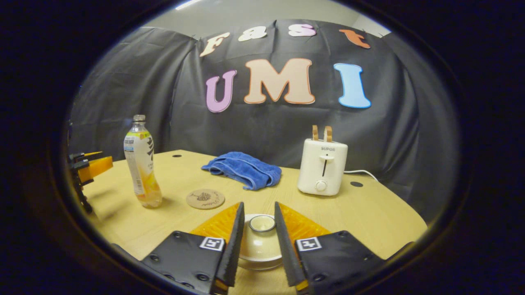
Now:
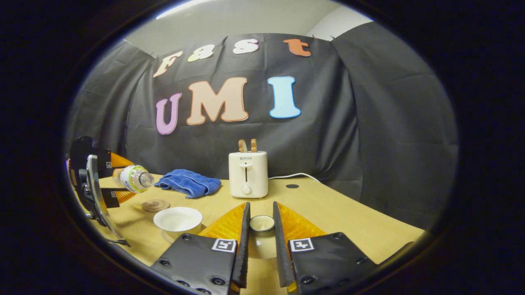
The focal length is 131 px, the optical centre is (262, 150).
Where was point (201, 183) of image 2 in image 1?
[263, 172]
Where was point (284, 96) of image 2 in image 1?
[353, 84]
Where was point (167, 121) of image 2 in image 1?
[219, 98]
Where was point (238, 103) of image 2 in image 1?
[304, 84]
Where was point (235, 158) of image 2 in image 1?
[313, 147]
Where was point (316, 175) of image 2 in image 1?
[376, 174]
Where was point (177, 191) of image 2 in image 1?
[231, 179]
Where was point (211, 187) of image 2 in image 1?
[274, 177]
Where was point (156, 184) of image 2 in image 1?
[204, 168]
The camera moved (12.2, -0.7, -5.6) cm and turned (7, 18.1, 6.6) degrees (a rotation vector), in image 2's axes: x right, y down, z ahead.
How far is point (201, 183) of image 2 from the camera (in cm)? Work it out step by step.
Match in image 1: (263, 172)
Lens distortion: too large to triangulate
Depth by eye ≈ 45.6 cm
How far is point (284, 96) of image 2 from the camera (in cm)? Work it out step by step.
Match in image 1: (353, 84)
Lens distortion: too large to triangulate
Depth by eye ≈ 69.5 cm
